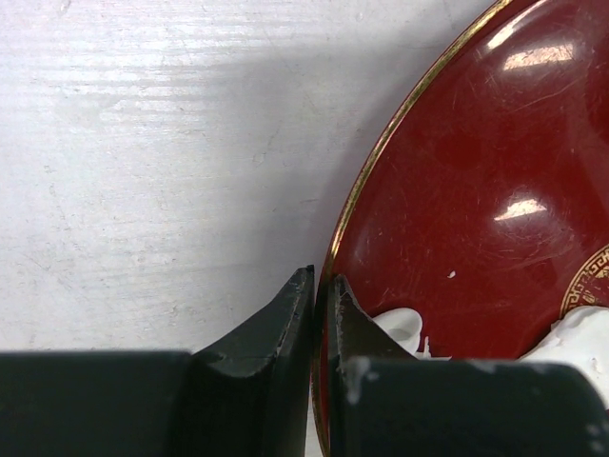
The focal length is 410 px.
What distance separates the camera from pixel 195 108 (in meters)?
0.14

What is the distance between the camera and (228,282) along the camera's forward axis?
0.16 metres

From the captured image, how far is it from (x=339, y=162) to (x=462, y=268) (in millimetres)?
67

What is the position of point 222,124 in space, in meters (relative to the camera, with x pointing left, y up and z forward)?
(0.027, 0.035, 0.140)

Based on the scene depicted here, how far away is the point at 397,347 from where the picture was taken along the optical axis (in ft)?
0.26

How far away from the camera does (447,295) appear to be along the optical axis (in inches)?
6.48

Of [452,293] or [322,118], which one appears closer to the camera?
[322,118]

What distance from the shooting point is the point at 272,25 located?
0.13 metres

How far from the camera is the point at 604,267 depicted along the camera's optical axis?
0.557 ft

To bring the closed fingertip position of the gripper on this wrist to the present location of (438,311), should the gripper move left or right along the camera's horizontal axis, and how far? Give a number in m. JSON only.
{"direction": "right", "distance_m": 0.049}

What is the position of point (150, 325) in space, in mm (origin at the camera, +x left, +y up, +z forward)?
(57, -36, 158)

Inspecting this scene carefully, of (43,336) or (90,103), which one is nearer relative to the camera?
(90,103)

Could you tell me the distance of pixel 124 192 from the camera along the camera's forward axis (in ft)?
0.47

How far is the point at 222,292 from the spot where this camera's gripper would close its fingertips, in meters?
0.04

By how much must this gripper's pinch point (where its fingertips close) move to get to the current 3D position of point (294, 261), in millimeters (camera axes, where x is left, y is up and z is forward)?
(10, 6, 8)

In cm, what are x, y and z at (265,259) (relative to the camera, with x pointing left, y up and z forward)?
(1.4, -1.2, 15.5)

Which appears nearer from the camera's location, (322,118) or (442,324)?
(322,118)

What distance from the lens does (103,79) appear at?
13.2 centimetres

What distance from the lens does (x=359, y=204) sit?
0.15m

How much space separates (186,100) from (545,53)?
0.416 ft

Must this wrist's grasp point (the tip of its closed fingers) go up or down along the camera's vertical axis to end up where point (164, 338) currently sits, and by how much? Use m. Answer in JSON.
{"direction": "down", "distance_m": 0.023}

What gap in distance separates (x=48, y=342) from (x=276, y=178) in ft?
0.34

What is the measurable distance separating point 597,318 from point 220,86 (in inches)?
7.21

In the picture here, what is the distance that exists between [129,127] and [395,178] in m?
0.09

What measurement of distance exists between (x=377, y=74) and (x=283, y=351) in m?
0.10
